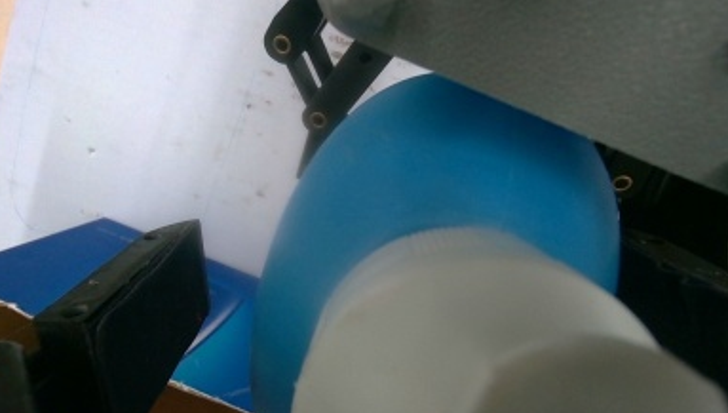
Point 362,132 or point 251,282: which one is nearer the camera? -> Point 362,132
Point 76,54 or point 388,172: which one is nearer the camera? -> Point 388,172
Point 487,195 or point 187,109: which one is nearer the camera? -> Point 487,195
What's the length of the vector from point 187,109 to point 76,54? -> 103 millimetres
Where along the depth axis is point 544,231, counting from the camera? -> 73 millimetres
